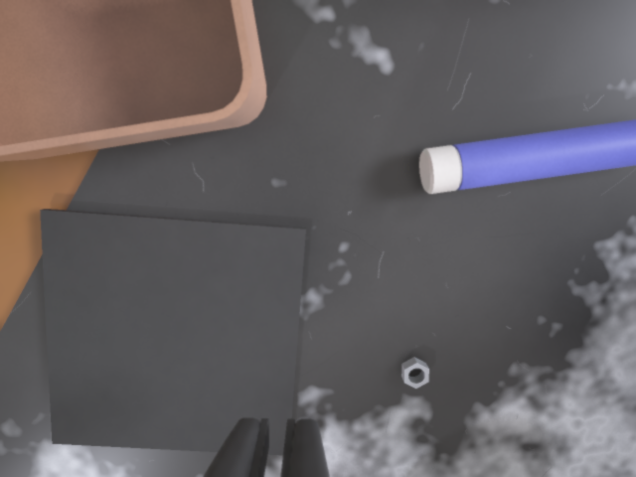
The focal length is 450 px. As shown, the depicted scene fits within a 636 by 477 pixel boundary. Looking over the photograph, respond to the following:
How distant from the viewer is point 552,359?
0.589 feet

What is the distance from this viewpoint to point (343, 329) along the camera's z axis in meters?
0.174

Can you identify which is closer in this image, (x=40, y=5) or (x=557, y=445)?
(x=40, y=5)

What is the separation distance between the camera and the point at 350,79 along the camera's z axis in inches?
6.08

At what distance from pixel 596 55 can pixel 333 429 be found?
171 mm

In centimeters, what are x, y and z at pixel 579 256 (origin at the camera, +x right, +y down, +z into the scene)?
(10.0, 0.7, 17.1)

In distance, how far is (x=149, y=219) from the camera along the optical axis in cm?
16.0

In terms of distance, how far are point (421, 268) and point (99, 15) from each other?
0.141m

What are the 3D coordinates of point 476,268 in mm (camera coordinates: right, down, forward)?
(61, 12, 170)

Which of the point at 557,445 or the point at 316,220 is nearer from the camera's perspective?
the point at 316,220

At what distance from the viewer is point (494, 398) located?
0.183m

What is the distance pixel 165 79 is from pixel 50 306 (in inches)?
3.69

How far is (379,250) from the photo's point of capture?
0.168 metres

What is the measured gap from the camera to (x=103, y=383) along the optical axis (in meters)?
0.173

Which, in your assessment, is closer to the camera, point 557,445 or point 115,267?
point 115,267

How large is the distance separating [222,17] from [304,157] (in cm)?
5.3

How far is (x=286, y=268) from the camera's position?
0.165 meters
